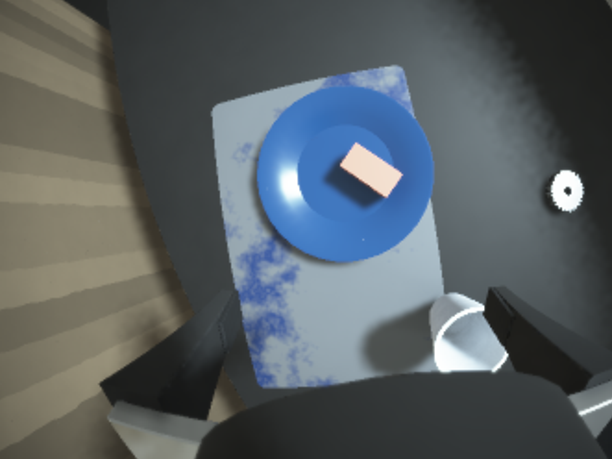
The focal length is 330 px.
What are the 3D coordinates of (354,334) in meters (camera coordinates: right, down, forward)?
(0.050, 0.113, 0.337)

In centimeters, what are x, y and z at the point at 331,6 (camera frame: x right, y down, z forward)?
(2.5, -26.2, 32.2)

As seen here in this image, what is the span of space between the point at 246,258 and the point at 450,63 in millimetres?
311

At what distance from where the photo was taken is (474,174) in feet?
0.99

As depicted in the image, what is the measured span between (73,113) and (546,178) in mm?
913

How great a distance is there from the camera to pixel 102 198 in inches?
25.35

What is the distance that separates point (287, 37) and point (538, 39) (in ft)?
1.01

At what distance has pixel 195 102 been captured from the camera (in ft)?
1.19

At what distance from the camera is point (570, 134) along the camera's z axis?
27.3 centimetres

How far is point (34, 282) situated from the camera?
40.4cm

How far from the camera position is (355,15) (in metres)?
0.32

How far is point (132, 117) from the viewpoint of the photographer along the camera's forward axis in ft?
1.26

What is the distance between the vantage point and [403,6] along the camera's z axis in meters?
0.30

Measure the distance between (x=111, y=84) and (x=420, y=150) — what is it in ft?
3.06

